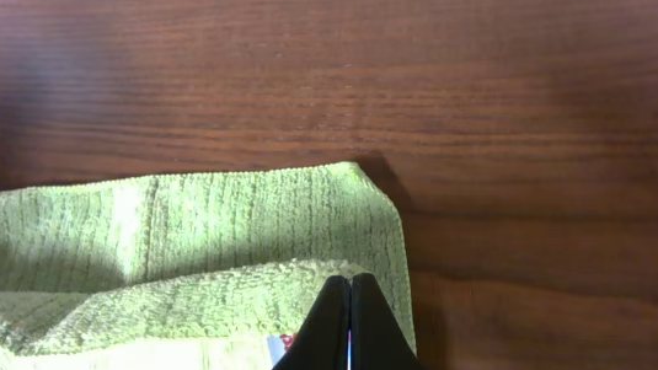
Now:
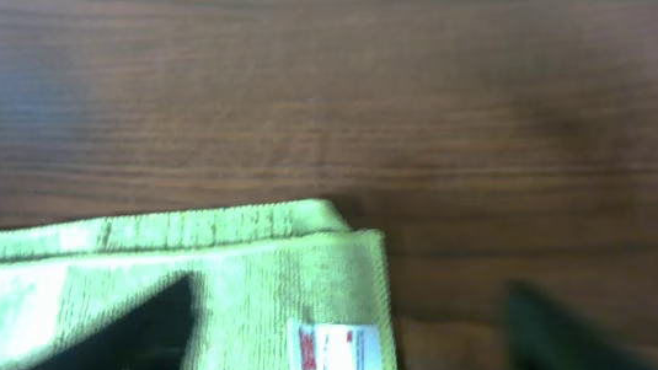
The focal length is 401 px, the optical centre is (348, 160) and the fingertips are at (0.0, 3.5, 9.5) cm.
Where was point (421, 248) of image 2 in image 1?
[454, 210]
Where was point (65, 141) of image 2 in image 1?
[114, 104]
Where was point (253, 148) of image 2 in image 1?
[292, 112]
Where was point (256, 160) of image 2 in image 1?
[294, 124]
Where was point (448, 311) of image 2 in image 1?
[481, 270]
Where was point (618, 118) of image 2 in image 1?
out of view
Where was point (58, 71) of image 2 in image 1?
[104, 39]
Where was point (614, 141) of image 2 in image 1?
[655, 110]
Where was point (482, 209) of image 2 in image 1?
[516, 175]
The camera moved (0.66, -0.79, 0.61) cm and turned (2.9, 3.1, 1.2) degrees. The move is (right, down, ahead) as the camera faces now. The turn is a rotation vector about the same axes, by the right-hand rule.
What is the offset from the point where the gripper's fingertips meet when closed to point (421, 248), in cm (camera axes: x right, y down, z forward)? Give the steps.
Match in image 1: (454, 210)
Lens distortion: small
Corrected for the turn = (454, 210) rotated by (-2.9, -3.1, -1.2) degrees = (433, 228)
Shift in y = 228 − 248 = -20 px
Pixels from centre = 228 − 160 = 68 px
Depth = (focal length × move down − pixels from centre × move ahead) / shift = (401 × (-0.79) − 68 × 0.61) / (-20) = (-316.79 − 41.48) / (-20) = -358.27 / (-20) = 17.9 cm
Right of the camera = (x − centre x) × depth / focal length = (421 − 348) × 17.9 / 401 = 3.3 cm
Down from the camera = (y − centre y) × depth / focal length = (248 − 160) × 17.9 / 401 = 3.9 cm
Offset = (right, down, depth) − fingertips = (3.3, 3.9, 17.9) − (0.0, 3.5, 9.5) = (3.3, 0.4, 8.4) cm
Between the fingers? no
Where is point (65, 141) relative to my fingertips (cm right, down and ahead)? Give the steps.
Match in image 1: (114, 104)
Lens distortion: small
Corrected for the turn = (114, 104) rotated by (-2.9, -3.1, -1.2) degrees = (84, 128)
Shift in x = 84 − 65 = 19 px
Pixels from centre = 84 − 348 = -264 px
Depth = (focal length × move right − pixels from centre × move ahead) / shift = (401 × 0.66 − (-264) × 0.61) / 19 = (264.66 − (-161.04)) / 19 = 425.7 / 19 = 22.4 cm
Right of the camera ≈ -16.0 cm
Down from the camera ≈ -1.0 cm
Offset = (right, down, depth) − fingertips = (-16.0, -1.0, 22.4) − (0.0, 3.5, 9.5) = (-16.0, -4.5, 12.9) cm
Between the fingers? no
